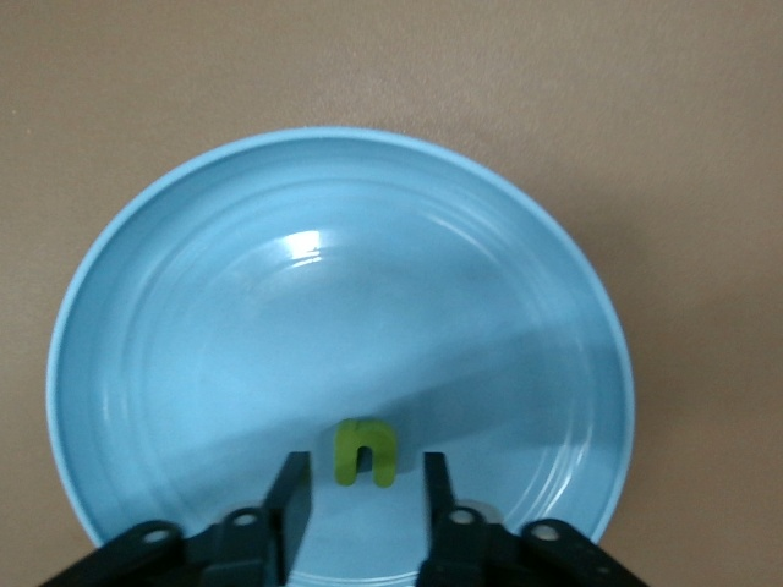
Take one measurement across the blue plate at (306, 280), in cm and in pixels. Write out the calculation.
True size: about 19.0 cm
Edges: (49, 357), (628, 357)
Size in the image = 628 - 49 = 579 px
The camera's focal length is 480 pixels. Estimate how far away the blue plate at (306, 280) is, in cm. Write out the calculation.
Distance from the camera = focal length * true size / size in the image = 480 * 19.0 / 579 = 15.8 cm
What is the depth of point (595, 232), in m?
0.17
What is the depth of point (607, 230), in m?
0.17
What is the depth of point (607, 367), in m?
0.16
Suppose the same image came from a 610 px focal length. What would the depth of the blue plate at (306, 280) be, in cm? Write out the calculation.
Distance from the camera = focal length * true size / size in the image = 610 * 19.0 / 579 = 20.0 cm
